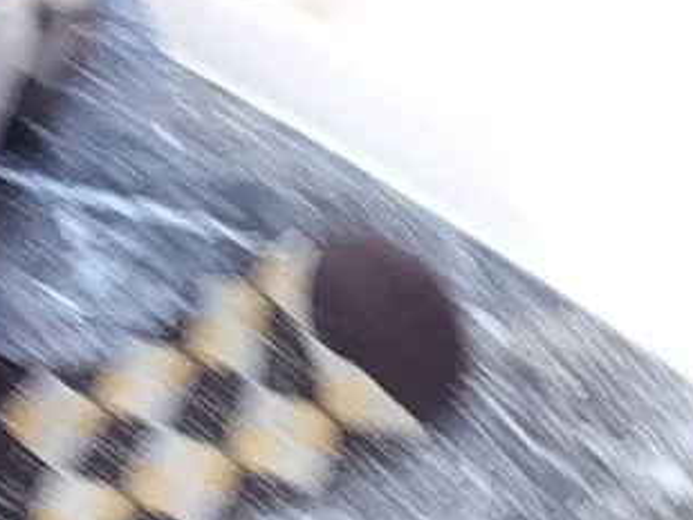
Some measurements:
Compute the depth difference, the surface at (153, 431) minus the surface at (658, 505).
Answer:
3.2 centimeters
Compute the depth difference, the surface at (395, 95) minus the surface at (366, 494).
Answer:
3.5 centimeters
Compute the depth difference, the surface at (550, 310) minus the surface at (555, 460).
Answer:
3.2 centimeters
How much distance lies between the surface at (366, 494) and the surface at (153, 431), point to point?
Answer:
6.5 centimeters
please estimate depth for the surface at (398, 406)
Answer:
20.8 centimeters
What's the 3D distance the surface at (398, 406) to the surface at (550, 310)?
Answer:
5.7 centimeters
